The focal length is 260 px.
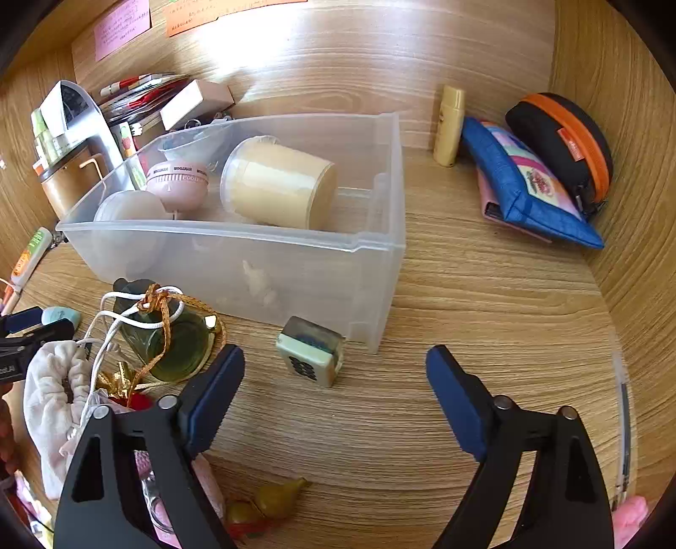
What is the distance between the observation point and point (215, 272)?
112mm

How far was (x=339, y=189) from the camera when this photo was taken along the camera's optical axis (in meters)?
0.232

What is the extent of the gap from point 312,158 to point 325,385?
13.6 centimetres

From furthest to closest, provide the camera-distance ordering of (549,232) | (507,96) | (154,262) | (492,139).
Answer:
1. (507,96)
2. (492,139)
3. (549,232)
4. (154,262)

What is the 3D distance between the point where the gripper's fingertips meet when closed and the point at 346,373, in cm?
1.3

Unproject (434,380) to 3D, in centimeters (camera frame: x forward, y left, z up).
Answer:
(9.8, -4.2, -4.2)

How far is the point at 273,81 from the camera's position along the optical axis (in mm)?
259

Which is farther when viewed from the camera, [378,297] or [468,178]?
[468,178]

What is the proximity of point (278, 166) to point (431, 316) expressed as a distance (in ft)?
0.436

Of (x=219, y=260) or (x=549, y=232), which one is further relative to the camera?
(x=549, y=232)

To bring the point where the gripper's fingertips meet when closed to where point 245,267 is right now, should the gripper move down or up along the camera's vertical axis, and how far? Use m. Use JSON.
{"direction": "up", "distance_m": 0.042}

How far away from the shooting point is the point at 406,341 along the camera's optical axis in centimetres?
14.0

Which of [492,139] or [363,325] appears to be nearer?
[363,325]

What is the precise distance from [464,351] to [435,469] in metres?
0.068

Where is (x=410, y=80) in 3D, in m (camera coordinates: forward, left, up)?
(0.240, -0.094, 0.246)

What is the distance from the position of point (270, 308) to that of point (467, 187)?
0.246 metres

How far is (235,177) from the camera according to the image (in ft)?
0.501

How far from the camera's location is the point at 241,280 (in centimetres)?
11.3

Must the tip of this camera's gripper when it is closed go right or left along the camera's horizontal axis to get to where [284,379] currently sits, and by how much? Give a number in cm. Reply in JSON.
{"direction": "left", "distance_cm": 2.7}

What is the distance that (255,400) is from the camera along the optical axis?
12.0 centimetres

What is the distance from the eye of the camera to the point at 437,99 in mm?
251

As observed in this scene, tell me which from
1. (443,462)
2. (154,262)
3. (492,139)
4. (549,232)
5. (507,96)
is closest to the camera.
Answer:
(443,462)

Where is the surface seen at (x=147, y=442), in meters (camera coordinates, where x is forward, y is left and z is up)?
(0.048, 0.052, -0.045)

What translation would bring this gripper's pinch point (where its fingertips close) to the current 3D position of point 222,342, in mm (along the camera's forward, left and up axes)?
(11, 66, 1)

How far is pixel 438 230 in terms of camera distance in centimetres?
20.0

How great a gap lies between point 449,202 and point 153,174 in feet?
0.891

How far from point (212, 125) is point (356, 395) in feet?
0.835
